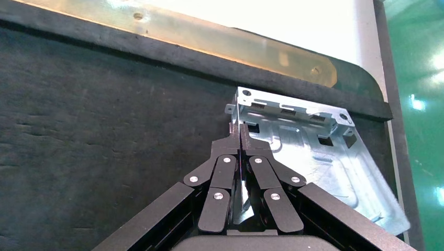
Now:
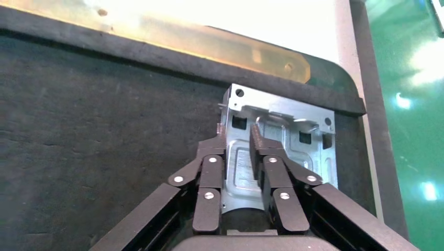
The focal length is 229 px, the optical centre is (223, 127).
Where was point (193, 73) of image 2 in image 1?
[224, 76]
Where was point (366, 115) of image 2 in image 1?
[391, 120]
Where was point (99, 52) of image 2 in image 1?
[135, 54]
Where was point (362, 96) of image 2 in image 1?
[386, 100]
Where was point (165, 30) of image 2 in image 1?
[196, 33]
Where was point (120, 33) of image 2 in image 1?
[154, 36]
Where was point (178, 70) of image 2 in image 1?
[209, 73]
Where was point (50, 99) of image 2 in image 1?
[90, 100]
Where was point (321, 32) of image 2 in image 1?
[346, 35]
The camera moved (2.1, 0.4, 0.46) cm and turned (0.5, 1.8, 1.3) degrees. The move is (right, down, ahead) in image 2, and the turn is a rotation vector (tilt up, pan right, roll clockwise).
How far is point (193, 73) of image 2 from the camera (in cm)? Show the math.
In image 1: (224, 76)
Lens distortion: small
Corrected for the turn = (224, 76) rotated by (-0.5, -1.8, -1.3) degrees = (216, 78)
Disparity in x = 216 - 193 = 23 px
Pixels from centre = 216 - 223 = -7 px
Depth = (focal length · move right - pixels from centre · move ahead) / disparity = (229 · 2.1 - (-7) · 0.46) / 23 = (480.9 - (-3.22)) / 23 = 484.12 / 23 = 21.0 cm
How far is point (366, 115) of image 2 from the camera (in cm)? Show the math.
In image 1: (391, 120)
Lens distortion: small
Corrected for the turn = (391, 120) rotated by (-0.5, -1.8, -1.3) degrees = (380, 118)
Disparity in x = 380 - 366 = 14 px
Pixels from centre = 380 - 223 = 157 px
Depth = (focal length · move right - pixels from centre · move ahead) / disparity = (229 · 2.1 - 157 · 0.46) / 14 = (480.9 - 72.22) / 14 = 408.68 / 14 = 29.2 cm
